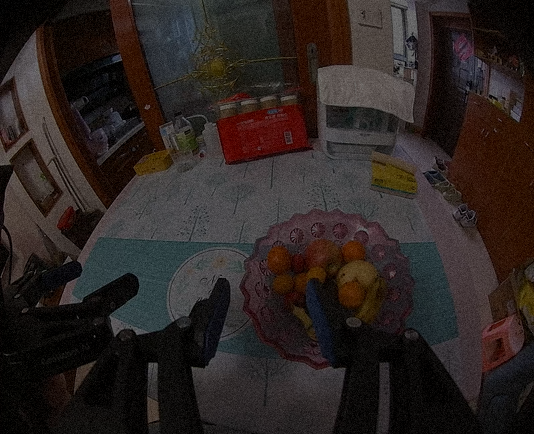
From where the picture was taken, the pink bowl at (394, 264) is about 30.0 cm away.
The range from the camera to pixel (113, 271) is 43.3 cm.
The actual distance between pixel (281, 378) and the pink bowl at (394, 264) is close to 26.5 cm.
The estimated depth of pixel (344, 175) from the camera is 55.2 cm.
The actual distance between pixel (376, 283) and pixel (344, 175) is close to 38.5 cm.
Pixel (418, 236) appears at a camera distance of 38.3 cm.
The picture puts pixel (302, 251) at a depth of 37.9 cm.
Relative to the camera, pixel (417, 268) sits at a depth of 33.5 cm.
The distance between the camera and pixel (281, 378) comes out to 25.8 cm.
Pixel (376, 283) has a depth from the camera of 25.5 cm.
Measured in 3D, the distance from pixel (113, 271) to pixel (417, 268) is 73.8 cm.
